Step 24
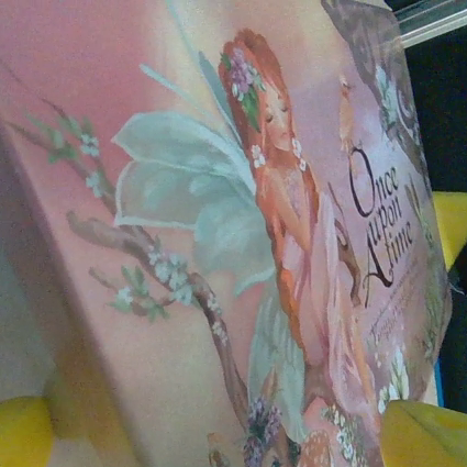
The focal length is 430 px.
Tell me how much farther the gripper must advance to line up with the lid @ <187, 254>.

0.8 cm

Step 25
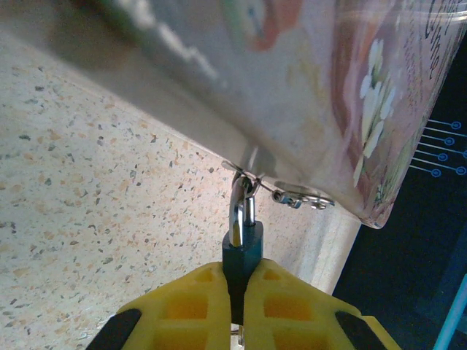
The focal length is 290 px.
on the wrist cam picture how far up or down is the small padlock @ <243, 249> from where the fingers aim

1.8 cm up

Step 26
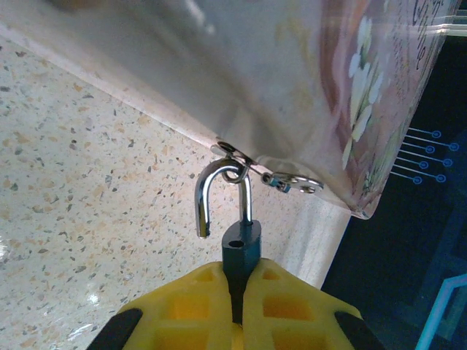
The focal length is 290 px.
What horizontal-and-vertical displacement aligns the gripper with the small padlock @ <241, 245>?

0.1 cm right, 1.6 cm up

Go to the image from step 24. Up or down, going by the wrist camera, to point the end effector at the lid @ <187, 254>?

Up

